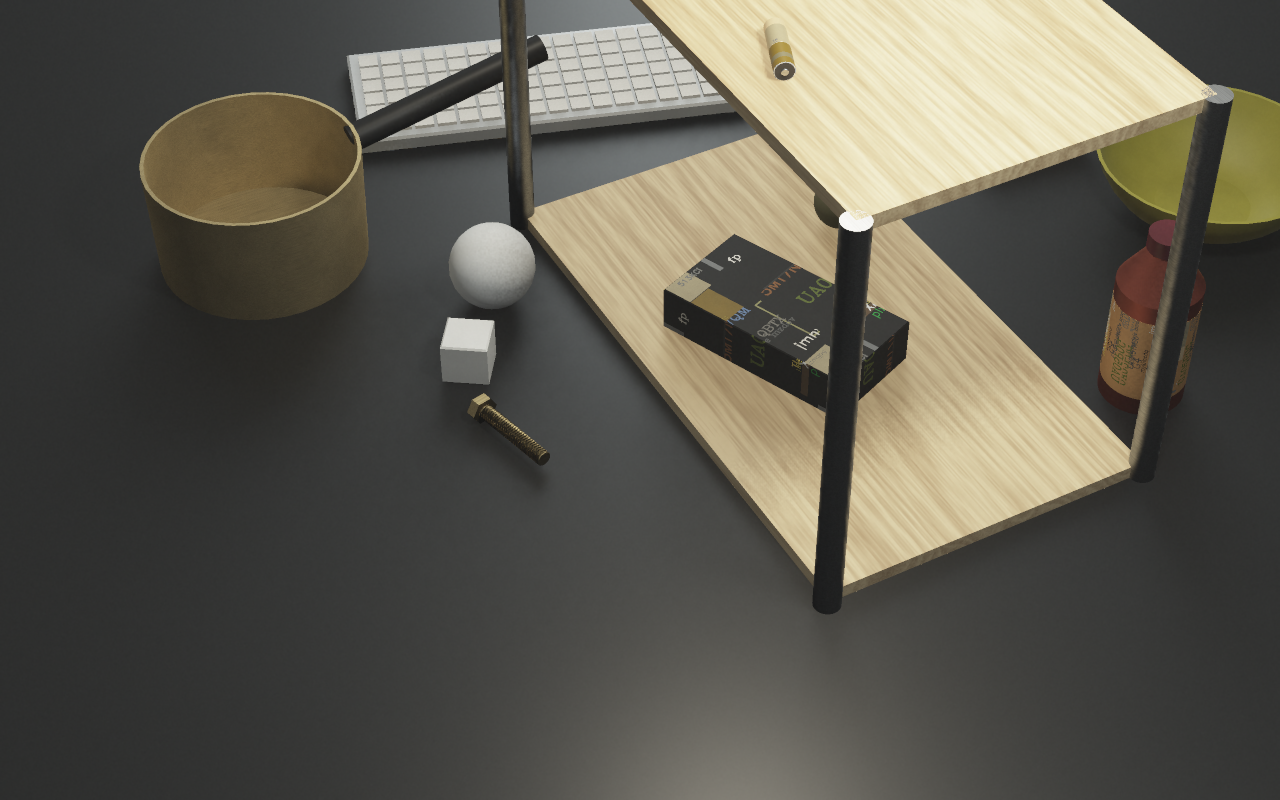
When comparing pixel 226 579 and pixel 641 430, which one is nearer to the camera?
pixel 226 579

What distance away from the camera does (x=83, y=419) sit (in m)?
1.699

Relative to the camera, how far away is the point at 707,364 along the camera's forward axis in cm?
172.4

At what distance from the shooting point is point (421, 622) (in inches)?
61.10

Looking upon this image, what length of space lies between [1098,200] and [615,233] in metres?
0.398

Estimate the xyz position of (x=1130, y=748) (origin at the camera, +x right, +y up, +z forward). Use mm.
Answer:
(313, -222, 1471)

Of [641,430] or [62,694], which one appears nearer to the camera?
[62,694]

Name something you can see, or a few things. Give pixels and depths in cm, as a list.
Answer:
- box (775, 320): 170.3 cm
- battery (779, 49): 144.0 cm

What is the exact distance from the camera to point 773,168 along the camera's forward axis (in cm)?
190.0

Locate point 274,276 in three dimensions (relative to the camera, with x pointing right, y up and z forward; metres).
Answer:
(-0.278, 0.094, 1.752)

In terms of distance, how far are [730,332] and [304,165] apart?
405 mm

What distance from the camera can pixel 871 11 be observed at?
1.496 m

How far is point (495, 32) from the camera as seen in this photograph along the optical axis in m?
2.065

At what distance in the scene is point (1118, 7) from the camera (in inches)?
82.31

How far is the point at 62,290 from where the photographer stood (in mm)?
1806

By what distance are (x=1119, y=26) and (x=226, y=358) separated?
0.707 metres

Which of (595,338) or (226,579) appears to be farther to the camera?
(595,338)

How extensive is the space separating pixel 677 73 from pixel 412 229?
28.9cm
